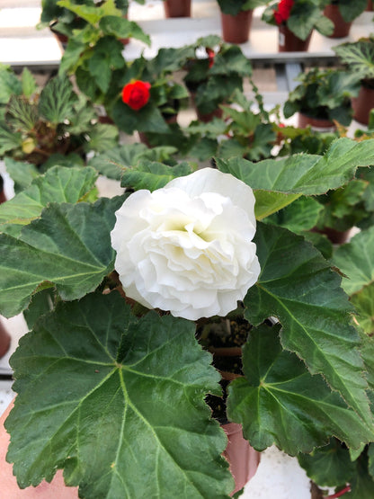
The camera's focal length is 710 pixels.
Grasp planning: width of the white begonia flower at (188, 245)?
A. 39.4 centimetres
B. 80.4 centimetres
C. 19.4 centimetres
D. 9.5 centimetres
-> D
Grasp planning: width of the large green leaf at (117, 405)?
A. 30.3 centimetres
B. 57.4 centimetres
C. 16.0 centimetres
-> C
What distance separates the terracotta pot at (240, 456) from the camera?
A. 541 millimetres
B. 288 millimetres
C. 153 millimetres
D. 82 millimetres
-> A
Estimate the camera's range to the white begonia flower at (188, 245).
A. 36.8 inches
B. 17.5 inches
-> B
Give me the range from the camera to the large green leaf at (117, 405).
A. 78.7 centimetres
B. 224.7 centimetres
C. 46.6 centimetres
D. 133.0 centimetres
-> C
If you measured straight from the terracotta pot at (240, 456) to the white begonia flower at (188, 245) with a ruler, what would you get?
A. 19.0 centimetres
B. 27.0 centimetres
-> A
